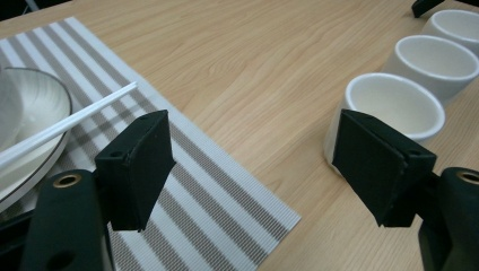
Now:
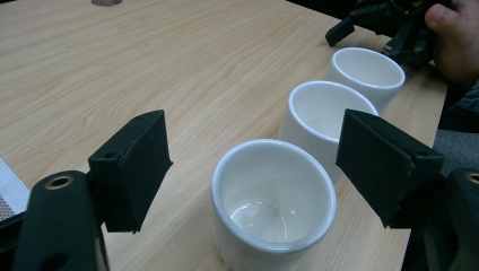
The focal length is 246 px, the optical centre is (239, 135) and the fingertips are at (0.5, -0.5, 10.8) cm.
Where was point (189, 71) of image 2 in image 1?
[284, 36]
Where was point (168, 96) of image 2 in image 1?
[270, 55]
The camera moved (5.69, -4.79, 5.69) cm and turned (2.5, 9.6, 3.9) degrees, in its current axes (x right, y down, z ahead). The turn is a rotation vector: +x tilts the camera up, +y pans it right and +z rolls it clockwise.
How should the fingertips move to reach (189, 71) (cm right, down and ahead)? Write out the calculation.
In image 1: (284, 36)
Lens distortion: small
Corrected for the turn = (284, 36) rotated by (-2.5, -9.6, -3.9) degrees = (236, 48)
Parallax in x = 236 - 189 = 47 px
Pixels from centre = 236 - 239 = -3 px
Depth = (focal length * move right - pixels from centre * move ahead) / parallax = (246 * 5.69 - (-3) * 5.69) / 47 = (1399.74 - (-17.07)) / 47 = 1416.81 / 47 = 30.1 cm
Right of the camera = (x - centre x) * depth / focal length = (189 - 239) * 30.1 / 246 = -6.1 cm
Down from the camera = (y - centre y) * depth / focal length = (71 - 135) * 30.1 / 246 = -7.8 cm
Offset = (right, down, depth) - fingertips = (-6.1, -7.8, 30.1) - (0.5, -0.5, 10.8) = (-6.6, -7.3, 19.3) cm
If I closed now, would that point be between the fingertips? no
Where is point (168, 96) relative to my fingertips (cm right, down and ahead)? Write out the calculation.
In image 1: (270, 55)
Lens distortion: small
Corrected for the turn = (270, 55) rotated by (-2.5, -9.6, -3.9) degrees = (223, 67)
Parallax in x = 223 - 168 = 55 px
Pixels from centre = 223 - 239 = -16 px
Depth = (focal length * move right - pixels from centre * move ahead) / parallax = (246 * 5.69 - (-16) * 5.69) / 55 = (1399.74 - (-91.04)) / 55 = 1490.78 / 55 = 27.1 cm
Right of the camera = (x - centre x) * depth / focal length = (168 - 239) * 27.1 / 246 = -7.8 cm
Down from the camera = (y - centre y) * depth / focal length = (96 - 135) * 27.1 / 246 = -4.3 cm
Offset = (right, down, depth) - fingertips = (-7.8, -4.3, 27.1) - (0.5, -0.5, 10.8) = (-8.3, -3.8, 16.3) cm
If I closed now, would that point be between the fingertips? no
